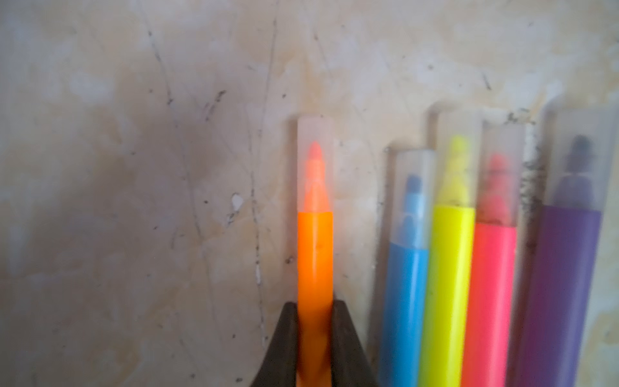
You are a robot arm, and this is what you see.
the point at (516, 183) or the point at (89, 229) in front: The point at (516, 183)
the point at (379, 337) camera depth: 10 cm
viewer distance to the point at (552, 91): 9 cm
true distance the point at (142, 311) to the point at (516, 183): 18 cm
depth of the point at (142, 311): 11 cm
